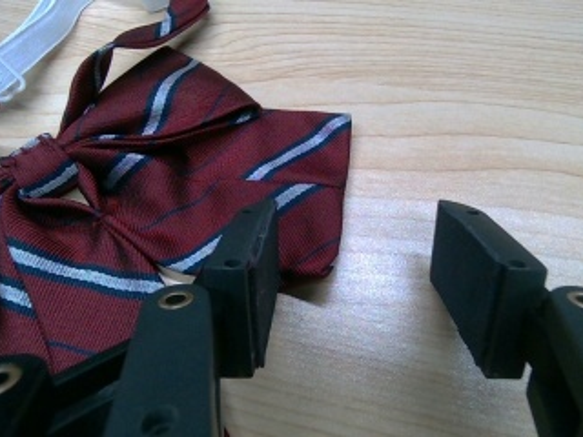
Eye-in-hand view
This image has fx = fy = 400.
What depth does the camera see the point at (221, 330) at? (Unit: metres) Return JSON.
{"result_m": 0.072}
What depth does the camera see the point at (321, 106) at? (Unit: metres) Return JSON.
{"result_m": 0.144}
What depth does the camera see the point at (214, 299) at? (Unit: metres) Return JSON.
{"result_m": 0.070}
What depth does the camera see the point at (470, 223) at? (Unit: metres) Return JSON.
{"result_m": 0.081}
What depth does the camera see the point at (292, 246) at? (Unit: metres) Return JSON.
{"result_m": 0.114}
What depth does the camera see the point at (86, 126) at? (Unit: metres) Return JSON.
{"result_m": 0.123}
